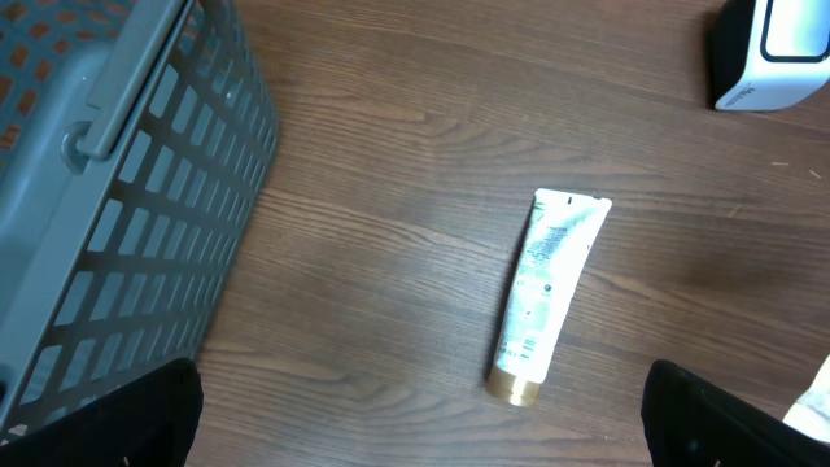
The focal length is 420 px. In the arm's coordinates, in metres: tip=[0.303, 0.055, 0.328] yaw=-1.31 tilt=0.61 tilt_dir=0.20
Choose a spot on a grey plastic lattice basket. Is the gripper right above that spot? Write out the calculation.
Grey plastic lattice basket: pixel (139, 114)
Spot straight below the gripper: (400, 319)
Offset right in the picture ≈ -0.123 m
Offset up in the picture ≈ 0.100 m
Picture right, in the arm's axes = (cos(yaw), sin(yaw)) = (cos(-1.31), sin(-1.31)) = (0.258, -0.966)
Picture up, in the arm's axes = (-sin(yaw), cos(yaw)) = (0.966, 0.258)
Move = offset right * picture right + offset up * picture up = -0.123 * (0.258, -0.966) + 0.100 * (0.966, 0.258) = (0.065, 0.145) m
Target = tip + move = (0.303, 0.055) + (0.065, 0.145) = (0.368, 0.200) m
Distance to move = sqrt(0.065^2 + 0.145^2) = 0.159 m
Lined up (within 0.02 m)? 0.159 >= 0.02, so no
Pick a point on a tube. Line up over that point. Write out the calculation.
Tube: pixel (568, 214)
Spot straight below the gripper: (400, 319)
Offset right in the picture ≈ 0.167 m
Offset up in the picture ≈ 0.107 m
Picture right, in the arm's axes = (cos(yaw), sin(yaw)) = (cos(-1.31), sin(-1.31)) = (0.258, -0.966)
Picture up, in the arm's axes = (-sin(yaw), cos(yaw)) = (0.966, 0.258)
Move = offset right * picture right + offset up * picture up = 0.167 * (0.258, -0.966) + 0.107 * (0.966, 0.258) = (0.146, -0.134) m
Target = tip + move = (0.303, 0.055) + (0.146, -0.134) = (0.449, -0.079) m
Distance to move = sqrt(0.146^2 + (-0.134)^2) = 0.198 m
Lined up before the move (within 0.02 m)? 0.198 >= 0.02, so no
